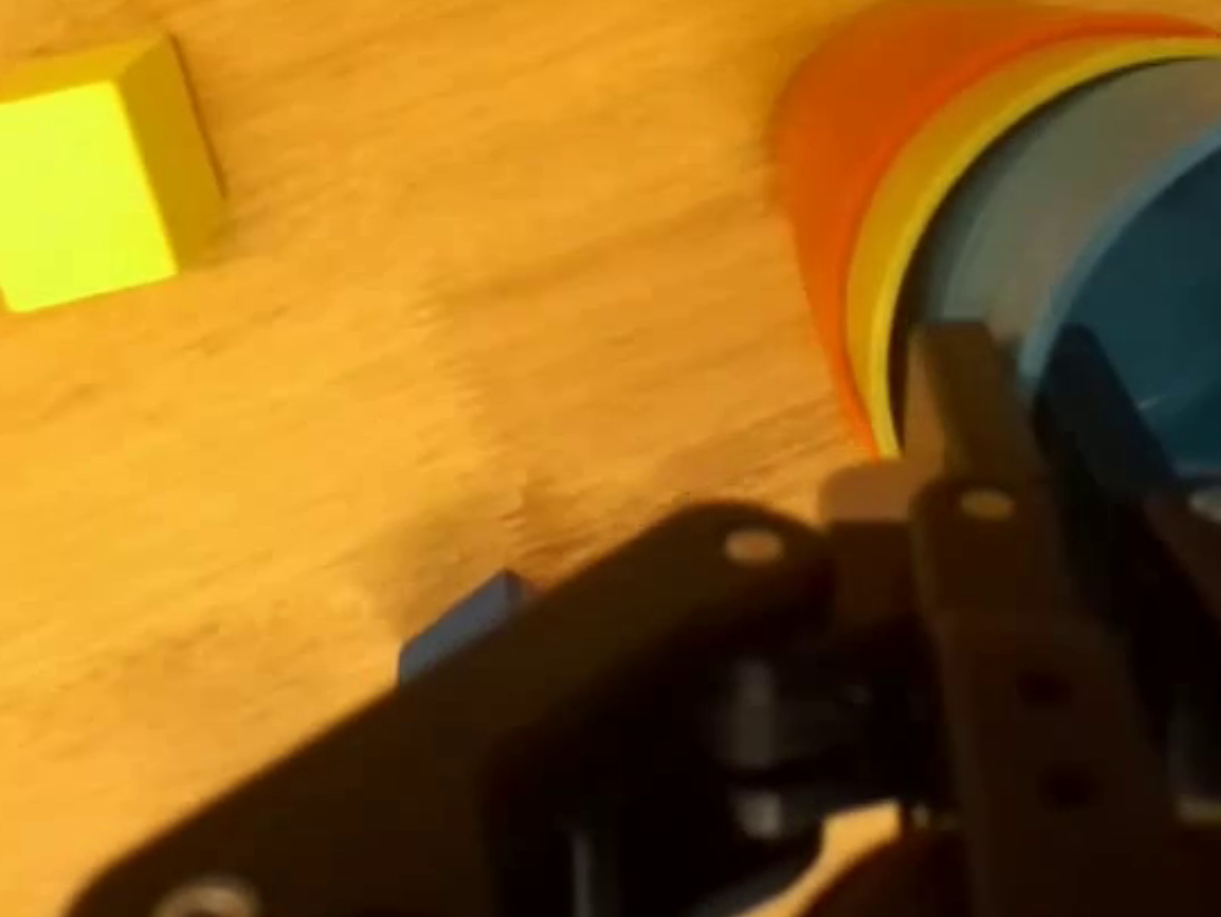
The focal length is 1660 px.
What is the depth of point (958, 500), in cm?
12.7
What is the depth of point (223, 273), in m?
0.304
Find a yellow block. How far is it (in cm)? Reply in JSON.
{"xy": [80, 155], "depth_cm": 26.3}
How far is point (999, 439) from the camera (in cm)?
14.0
